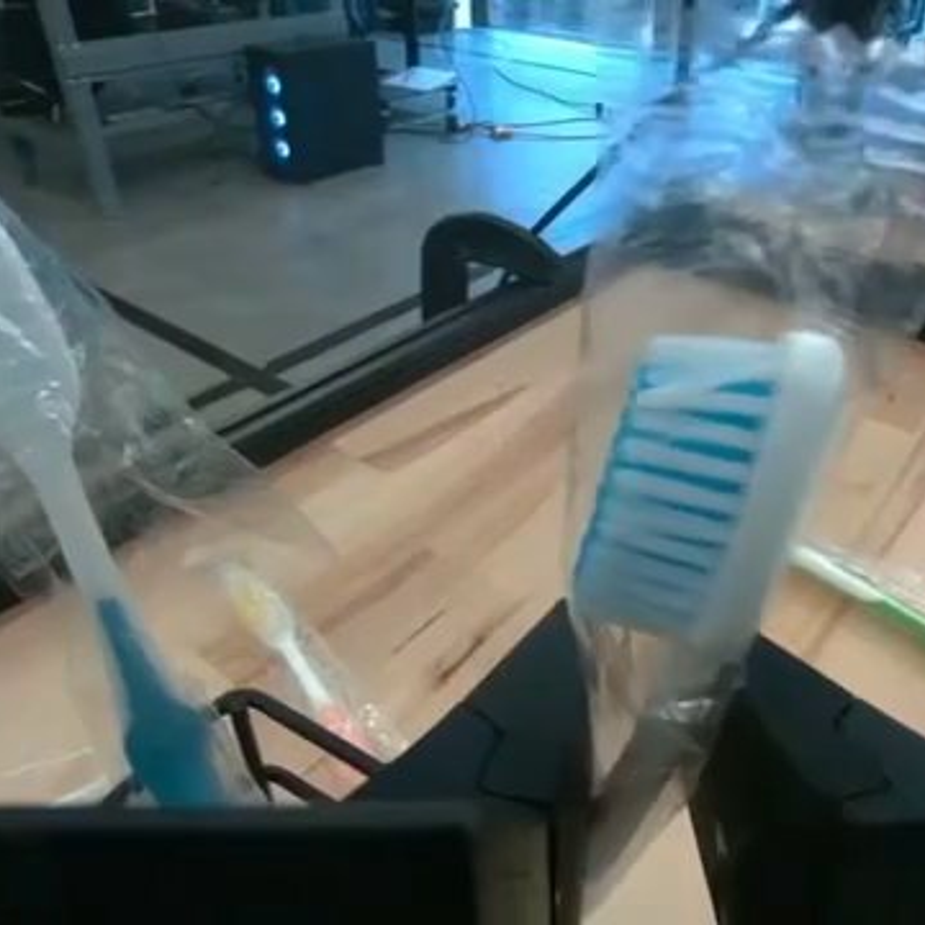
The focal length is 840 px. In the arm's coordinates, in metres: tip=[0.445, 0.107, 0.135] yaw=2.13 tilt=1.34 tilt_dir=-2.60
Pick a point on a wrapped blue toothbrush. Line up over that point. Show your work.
Wrapped blue toothbrush: pixel (700, 502)
Where the gripper would land: below the picture
Gap right in the picture ≈ 0.001 m
Gap up in the picture ≈ -0.021 m (measured in the arm's xy plane; from this camera angle, the point appears above the landing spot)
Picture right, in the arm's axes = (cos(yaw), sin(yaw)) = (cos(2.13), sin(2.13)) = (-0.531, 0.848)
Picture up, in the arm's axes = (-sin(yaw), cos(yaw)) = (-0.848, -0.531)
Move = gap right · picture right + gap up · picture up = 0.001 · (-0.531, 0.848) + (-0.021) · (-0.848, -0.531) = (0.017, 0.012) m
Target = tip + move = (0.445, 0.107) + (0.017, 0.012) = (0.462, 0.119) m
Length of the move = √(0.017² + 0.012²) = 0.021 m
Already lined up (within 0.02 m)? 0.021 ≥ 0.02, so no
